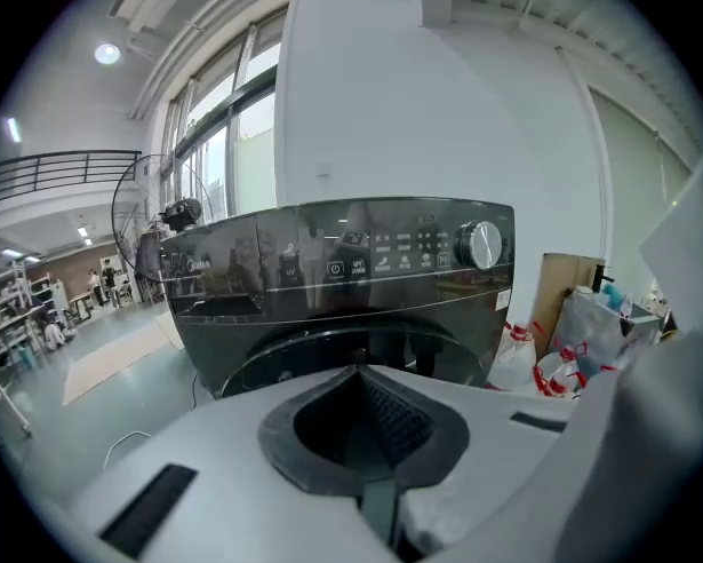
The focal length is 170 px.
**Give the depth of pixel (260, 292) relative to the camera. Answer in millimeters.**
The depth is 205 millimeters.

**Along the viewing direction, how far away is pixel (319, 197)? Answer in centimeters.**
103.6 centimeters from the camera.

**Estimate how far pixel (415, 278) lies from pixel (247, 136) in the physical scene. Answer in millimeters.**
The distance is about 2315 millimeters.

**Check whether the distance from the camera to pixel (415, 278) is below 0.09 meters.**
No

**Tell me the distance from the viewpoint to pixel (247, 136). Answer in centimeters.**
About 138.9 centimeters from the camera.

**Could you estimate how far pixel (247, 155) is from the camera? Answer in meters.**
Close to 1.445 meters.

